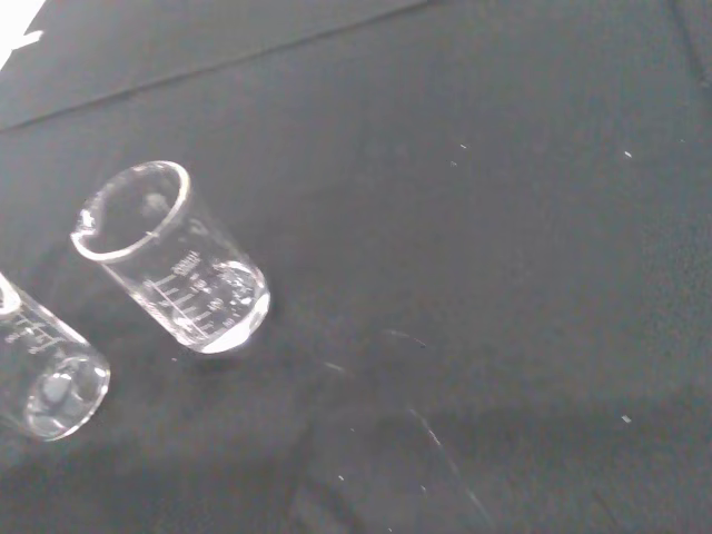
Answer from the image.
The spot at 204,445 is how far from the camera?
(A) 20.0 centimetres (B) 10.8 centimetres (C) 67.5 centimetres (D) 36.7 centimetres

(D) 36.7 centimetres

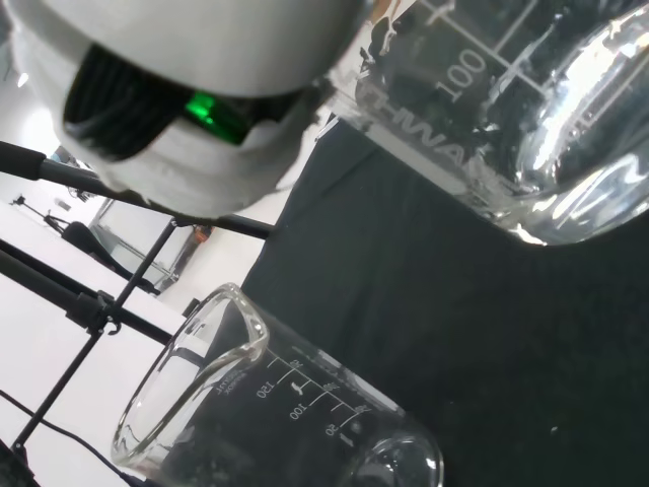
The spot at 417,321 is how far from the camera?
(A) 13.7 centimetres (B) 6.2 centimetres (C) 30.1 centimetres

(C) 30.1 centimetres

